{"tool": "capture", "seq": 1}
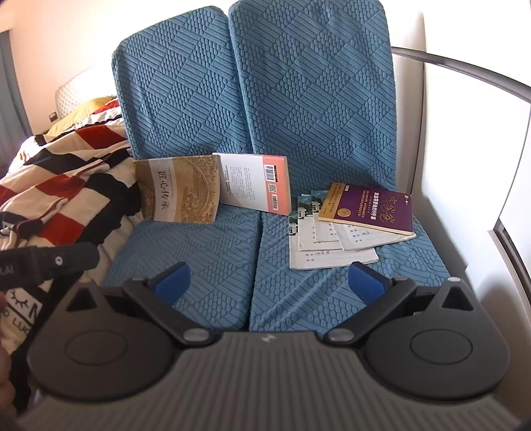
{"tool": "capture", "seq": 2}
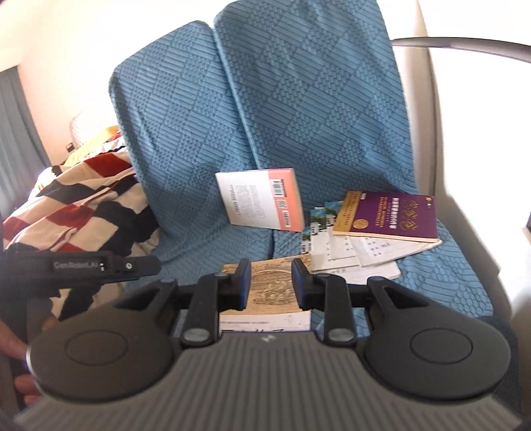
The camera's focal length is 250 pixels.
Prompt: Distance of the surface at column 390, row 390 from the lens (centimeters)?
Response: 3.6cm

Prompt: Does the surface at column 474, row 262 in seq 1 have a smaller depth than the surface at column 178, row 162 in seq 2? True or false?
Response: true

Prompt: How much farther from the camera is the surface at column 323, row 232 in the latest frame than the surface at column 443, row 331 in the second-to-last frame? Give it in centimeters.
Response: 46.0cm

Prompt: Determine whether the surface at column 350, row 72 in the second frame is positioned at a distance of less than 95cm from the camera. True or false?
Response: true

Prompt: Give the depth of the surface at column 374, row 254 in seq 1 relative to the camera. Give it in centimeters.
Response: 46.0cm

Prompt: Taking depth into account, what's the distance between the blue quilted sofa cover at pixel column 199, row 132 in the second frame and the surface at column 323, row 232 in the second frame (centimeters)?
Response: 35.5cm

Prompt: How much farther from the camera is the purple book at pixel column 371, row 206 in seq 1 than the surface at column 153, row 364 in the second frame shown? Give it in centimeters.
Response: 51.6cm

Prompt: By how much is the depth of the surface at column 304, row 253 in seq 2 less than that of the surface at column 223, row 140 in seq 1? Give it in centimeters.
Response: 10.5cm

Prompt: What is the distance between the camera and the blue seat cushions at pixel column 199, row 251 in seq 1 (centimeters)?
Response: 55.3cm

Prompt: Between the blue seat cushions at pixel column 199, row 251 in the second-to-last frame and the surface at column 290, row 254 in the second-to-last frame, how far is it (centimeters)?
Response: 21.4cm

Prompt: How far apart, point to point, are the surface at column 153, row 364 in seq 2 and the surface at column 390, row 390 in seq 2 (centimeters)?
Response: 5.2cm

